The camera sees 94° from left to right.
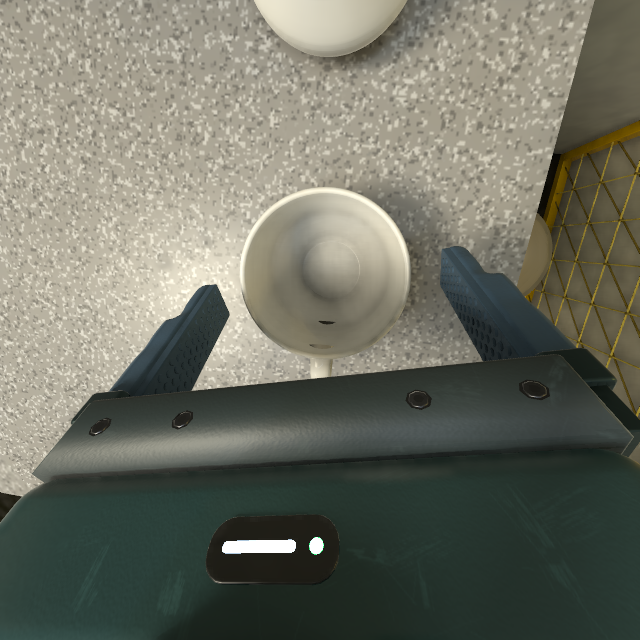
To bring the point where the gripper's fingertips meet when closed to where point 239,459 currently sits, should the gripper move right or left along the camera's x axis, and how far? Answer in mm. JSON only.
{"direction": "left", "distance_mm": 18}

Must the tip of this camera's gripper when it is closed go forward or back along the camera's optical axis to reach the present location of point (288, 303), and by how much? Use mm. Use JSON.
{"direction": "forward", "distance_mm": 46}

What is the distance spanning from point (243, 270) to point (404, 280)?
0.271 feet

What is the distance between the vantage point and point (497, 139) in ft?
0.596

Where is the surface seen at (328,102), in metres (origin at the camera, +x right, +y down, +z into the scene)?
(0.005, -0.136, 0.187)

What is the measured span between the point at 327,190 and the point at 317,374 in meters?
0.097

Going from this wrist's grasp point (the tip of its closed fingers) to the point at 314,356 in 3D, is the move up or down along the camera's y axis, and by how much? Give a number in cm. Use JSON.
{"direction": "down", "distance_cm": 3.8}

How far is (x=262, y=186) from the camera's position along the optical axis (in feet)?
0.668

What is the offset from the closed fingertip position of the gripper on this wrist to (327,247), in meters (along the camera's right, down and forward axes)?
(0.002, -0.031, 0.050)

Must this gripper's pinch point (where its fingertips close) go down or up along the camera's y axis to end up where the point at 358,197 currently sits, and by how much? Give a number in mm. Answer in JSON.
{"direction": "up", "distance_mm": 39}

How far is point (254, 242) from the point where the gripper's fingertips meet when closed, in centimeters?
4.4

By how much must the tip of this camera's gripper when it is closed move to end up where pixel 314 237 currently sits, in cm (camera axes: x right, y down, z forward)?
(-0.7, -3.6, 4.5)

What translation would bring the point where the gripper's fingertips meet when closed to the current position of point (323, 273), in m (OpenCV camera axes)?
(-0.001, -0.014, 0.055)

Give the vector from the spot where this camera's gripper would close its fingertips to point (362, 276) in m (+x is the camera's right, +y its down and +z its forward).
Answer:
(0.026, -0.011, 0.051)

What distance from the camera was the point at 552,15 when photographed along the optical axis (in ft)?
0.539

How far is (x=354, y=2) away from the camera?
13.0 centimetres

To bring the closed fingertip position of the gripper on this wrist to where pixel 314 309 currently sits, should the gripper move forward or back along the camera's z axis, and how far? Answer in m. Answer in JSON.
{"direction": "forward", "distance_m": 0.053}

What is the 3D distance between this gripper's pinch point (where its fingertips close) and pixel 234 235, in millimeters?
99

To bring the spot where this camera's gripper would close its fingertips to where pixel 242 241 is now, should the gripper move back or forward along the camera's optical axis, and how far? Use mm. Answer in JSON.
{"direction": "forward", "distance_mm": 63}

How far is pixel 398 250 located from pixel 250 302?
82mm
